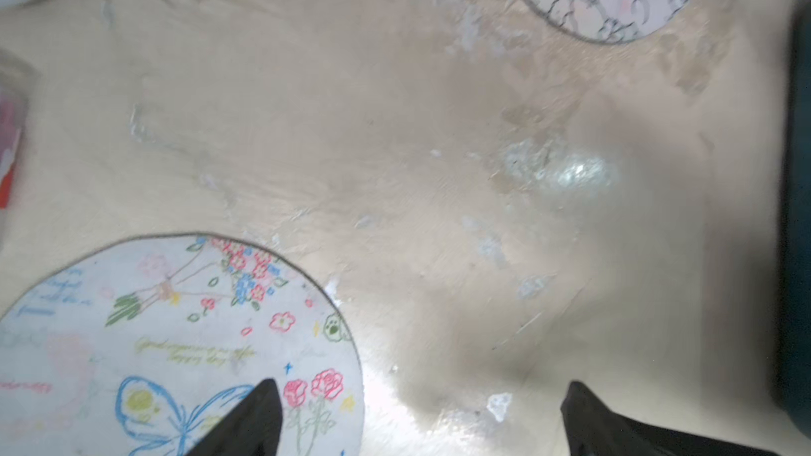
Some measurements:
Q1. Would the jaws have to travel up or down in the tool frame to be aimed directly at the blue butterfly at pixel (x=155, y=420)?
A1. The gripper should go down.

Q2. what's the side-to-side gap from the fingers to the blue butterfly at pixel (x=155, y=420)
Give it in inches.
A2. It's 5.0 in left.

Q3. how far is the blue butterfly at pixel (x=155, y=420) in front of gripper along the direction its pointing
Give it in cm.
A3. Looks like 3.4 cm.

